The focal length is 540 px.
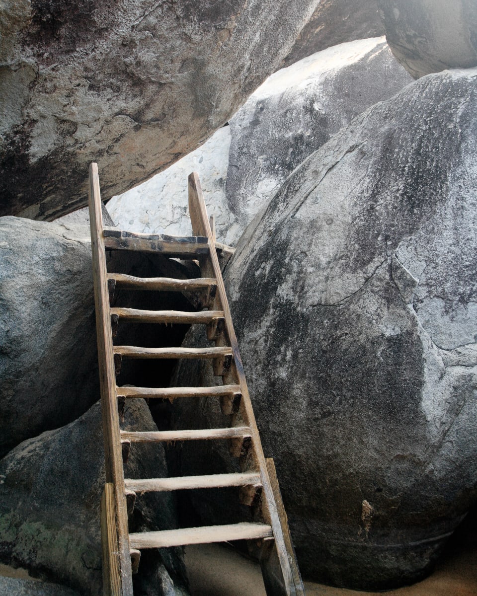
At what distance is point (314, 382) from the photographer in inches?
103

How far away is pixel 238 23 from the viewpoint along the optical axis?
134 inches

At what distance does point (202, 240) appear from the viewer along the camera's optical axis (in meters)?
3.33

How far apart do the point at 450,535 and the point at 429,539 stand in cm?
13

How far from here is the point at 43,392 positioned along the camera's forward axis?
11.2ft

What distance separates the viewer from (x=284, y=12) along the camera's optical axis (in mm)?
3705

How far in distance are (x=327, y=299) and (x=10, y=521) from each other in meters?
2.03

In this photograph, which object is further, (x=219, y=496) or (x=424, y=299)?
(x=219, y=496)

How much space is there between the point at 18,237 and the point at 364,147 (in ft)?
7.28

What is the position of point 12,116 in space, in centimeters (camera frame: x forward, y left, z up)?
(314, 132, 106)

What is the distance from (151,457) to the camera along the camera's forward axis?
3.08m

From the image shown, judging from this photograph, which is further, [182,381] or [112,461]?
[182,381]

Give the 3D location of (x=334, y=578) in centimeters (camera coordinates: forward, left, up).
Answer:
(259, -46, -136)

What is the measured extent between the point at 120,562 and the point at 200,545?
50.5 inches

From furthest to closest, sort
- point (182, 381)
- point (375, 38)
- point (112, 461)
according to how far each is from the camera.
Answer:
point (375, 38)
point (182, 381)
point (112, 461)

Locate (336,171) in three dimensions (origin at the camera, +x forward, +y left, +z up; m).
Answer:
(3.15, -0.57, 0.74)

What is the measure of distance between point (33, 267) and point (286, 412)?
1857mm

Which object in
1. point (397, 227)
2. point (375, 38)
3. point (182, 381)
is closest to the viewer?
point (397, 227)

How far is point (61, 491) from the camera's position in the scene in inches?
113

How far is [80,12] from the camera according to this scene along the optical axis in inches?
115

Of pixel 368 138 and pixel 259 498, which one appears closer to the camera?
pixel 259 498

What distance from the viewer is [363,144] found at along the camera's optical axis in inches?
124

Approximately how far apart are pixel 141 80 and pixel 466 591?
3.30 metres
